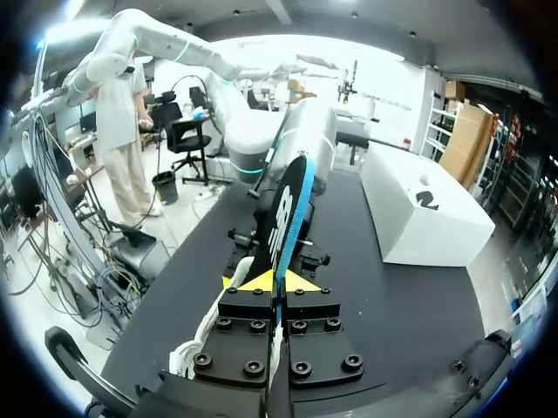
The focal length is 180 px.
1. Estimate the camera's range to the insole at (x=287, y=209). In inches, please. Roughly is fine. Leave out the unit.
4
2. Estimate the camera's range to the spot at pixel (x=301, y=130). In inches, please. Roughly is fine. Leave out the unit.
11
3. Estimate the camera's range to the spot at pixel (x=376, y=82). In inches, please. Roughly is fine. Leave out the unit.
126
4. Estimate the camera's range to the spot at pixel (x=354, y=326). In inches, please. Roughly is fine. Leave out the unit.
9
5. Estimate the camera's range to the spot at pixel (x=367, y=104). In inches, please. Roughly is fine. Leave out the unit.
127
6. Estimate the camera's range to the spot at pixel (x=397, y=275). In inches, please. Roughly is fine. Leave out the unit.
12
